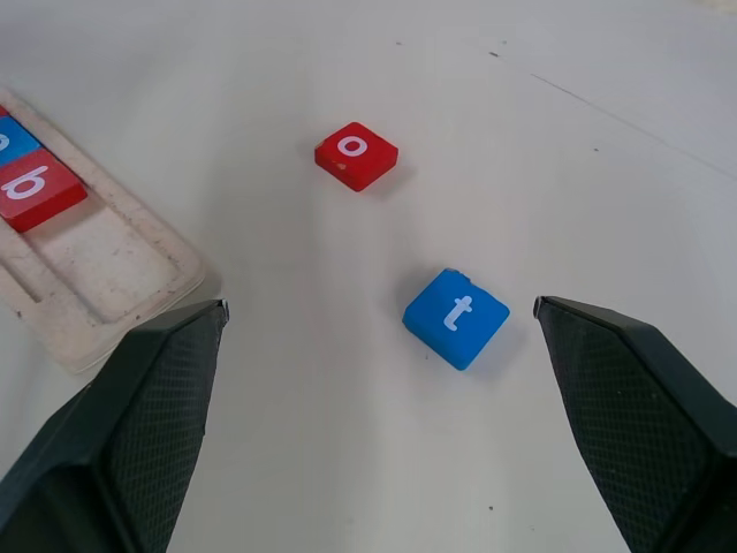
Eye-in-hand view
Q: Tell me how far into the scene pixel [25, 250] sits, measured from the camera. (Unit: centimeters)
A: 18.3
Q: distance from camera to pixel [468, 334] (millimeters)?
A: 167
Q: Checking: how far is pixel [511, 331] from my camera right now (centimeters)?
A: 17.8
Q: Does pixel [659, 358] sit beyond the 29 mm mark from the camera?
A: Yes
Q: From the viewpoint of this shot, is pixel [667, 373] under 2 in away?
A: No
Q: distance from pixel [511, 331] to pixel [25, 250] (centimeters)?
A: 19.8
